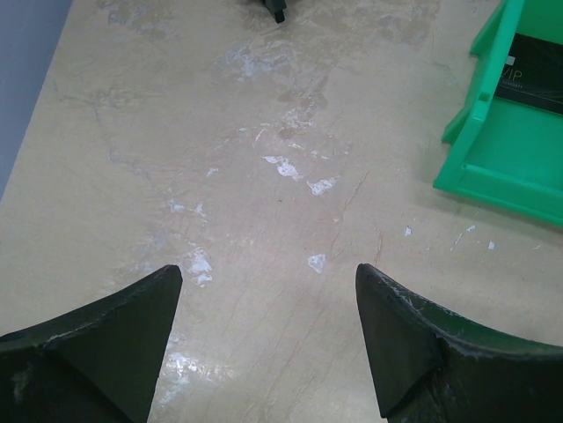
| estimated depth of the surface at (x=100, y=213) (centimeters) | 34.2 |
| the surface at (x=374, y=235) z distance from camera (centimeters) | 30.7 |
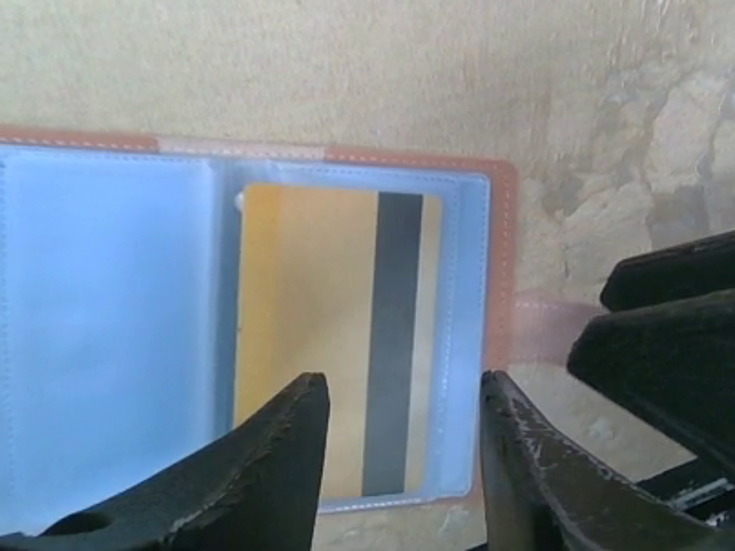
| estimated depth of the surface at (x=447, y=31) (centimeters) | 20.2 |
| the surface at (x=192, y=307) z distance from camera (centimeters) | 19.2 |
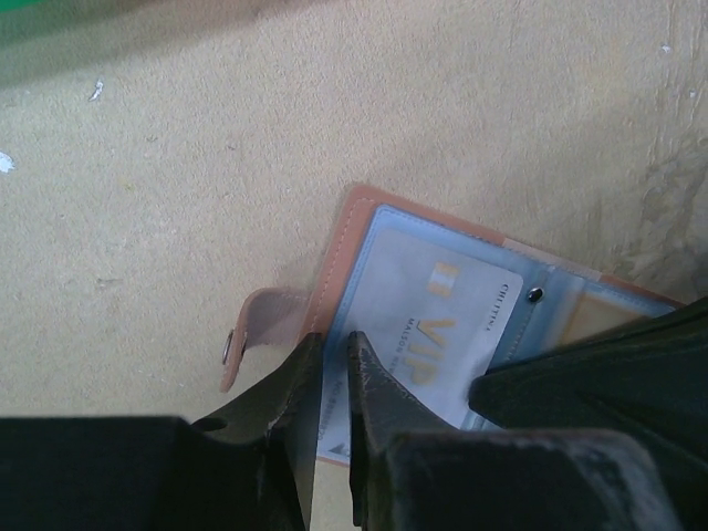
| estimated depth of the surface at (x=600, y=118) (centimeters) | 15.2 |
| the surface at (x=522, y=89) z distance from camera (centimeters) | 14.6 |
